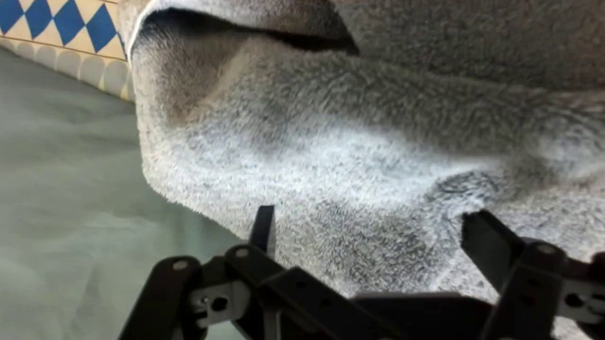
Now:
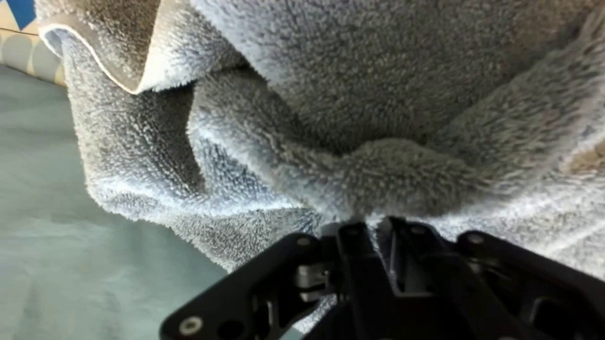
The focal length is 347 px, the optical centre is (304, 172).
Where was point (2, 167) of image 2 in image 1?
[77, 168]
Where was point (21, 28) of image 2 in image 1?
[96, 51]
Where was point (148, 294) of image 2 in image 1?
hidden
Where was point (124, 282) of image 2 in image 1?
hidden
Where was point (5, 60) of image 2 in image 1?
[82, 77]
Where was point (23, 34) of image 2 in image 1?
[98, 56]
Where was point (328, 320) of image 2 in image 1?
on the gripper
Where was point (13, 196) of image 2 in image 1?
[85, 192]
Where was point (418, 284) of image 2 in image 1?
on the gripper
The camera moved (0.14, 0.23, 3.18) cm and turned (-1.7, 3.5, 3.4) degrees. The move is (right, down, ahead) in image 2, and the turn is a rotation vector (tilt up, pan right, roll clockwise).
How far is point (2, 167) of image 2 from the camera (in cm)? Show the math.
Match in image 1: (77, 168)
Lens distortion: small
Without the rotation = (77, 168) rotated by (1.7, -3.5, -3.4) degrees = (45, 172)
Parallax in x = 45 − 2 = 43 px
Pixels from centre = 45 − 304 = -259 px
Depth = (focal length × move right − pixels from centre × move ahead) ÷ parallax = (347 × 0.14 − (-259) × 3.18) ÷ 43 = (48.58 − (-823.62)) ÷ 43 = 872.2 ÷ 43 = 20.3 cm
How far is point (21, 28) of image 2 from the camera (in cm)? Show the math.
Match in image 1: (96, 51)
Lens distortion: small
Without the rotation = (96, 51) rotated by (1.7, -3.5, -3.4) degrees = (56, 48)
Parallax in x = 56 − 21 = 35 px
Pixels from centre = 56 − 304 = -248 px
Depth = (focal length × move right − pixels from centre × move ahead) ÷ parallax = (347 × 0.14 − (-248) × 3.18) ÷ 35 = (48.58 − (-788.64)) ÷ 35 = 837.22 ÷ 35 = 23.9 cm
